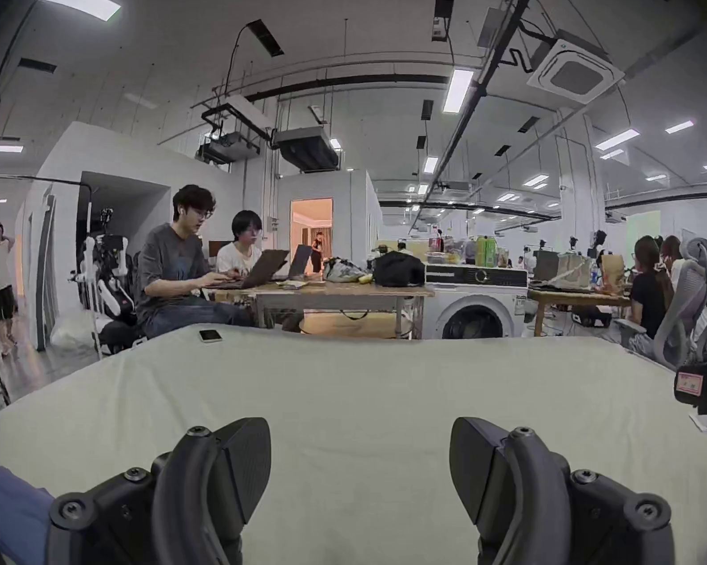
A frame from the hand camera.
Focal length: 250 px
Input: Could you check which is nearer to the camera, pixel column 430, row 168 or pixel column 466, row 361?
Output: pixel column 466, row 361
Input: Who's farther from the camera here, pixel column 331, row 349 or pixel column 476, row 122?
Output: pixel column 476, row 122
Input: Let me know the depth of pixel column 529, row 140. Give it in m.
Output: 5.9
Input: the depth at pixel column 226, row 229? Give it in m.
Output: 5.3
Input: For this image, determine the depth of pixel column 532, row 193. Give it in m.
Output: 6.7
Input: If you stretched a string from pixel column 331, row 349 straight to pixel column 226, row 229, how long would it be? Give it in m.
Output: 5.5
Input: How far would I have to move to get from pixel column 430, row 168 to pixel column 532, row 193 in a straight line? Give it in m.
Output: 3.7
